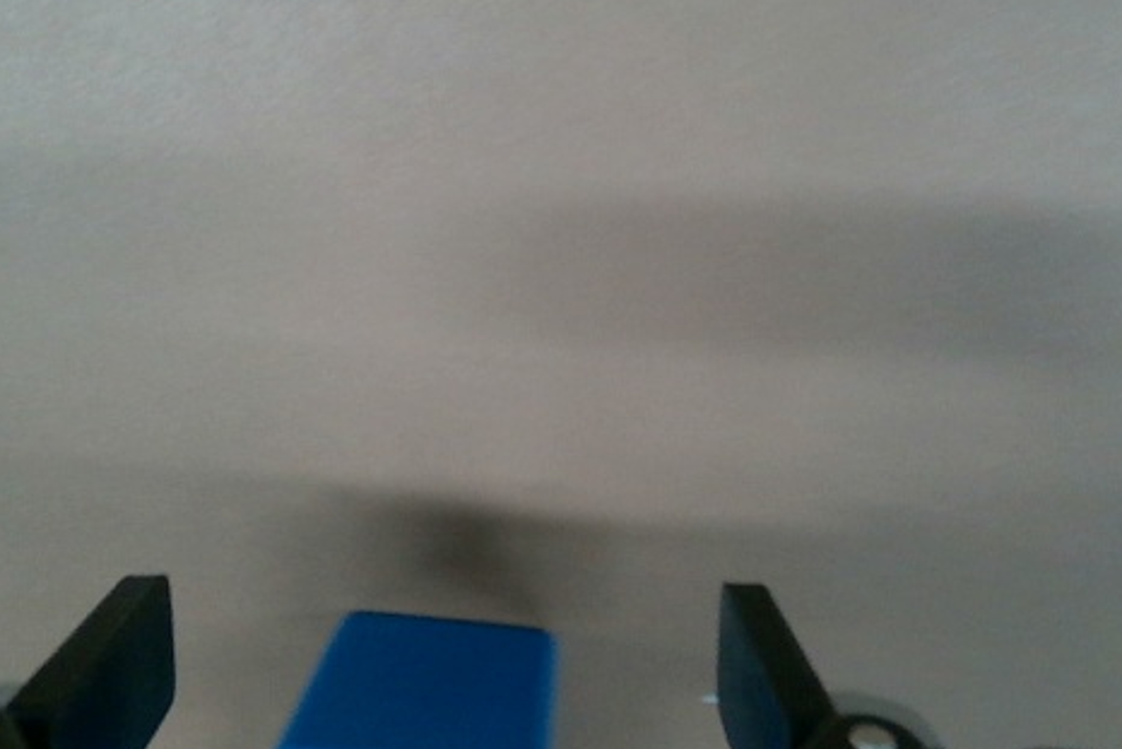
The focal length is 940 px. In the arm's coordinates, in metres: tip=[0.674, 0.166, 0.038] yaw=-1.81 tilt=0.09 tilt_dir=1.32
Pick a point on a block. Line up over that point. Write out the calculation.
Block: at (420, 723)
Where the gripper would land: (482, 518)
Error right in the picture ≈ -0.008 m
Error up in the picture ≈ -0.026 m
Picture right, in the arm's axes = (cos(yaw), sin(yaw)) = (cos(-1.81), sin(-1.81)) = (-0.237, -0.972)
Picture up, in the arm's axes = (-sin(yaw), cos(yaw)) = (0.972, -0.237)
Move = error right · picture right + error up · picture up = -0.008 · (-0.237, -0.972) + (-0.026) · (0.972, -0.237) = (-0.023, 0.014) m
New position = tip + move = (0.674, 0.166) + (-0.023, 0.014) = (0.651, 0.180) m
Distance to move = √((-0.023)² + 0.014²) = 0.027 m
Already lined up (within 0.02 m)? 0.027 ≥ 0.02, so no
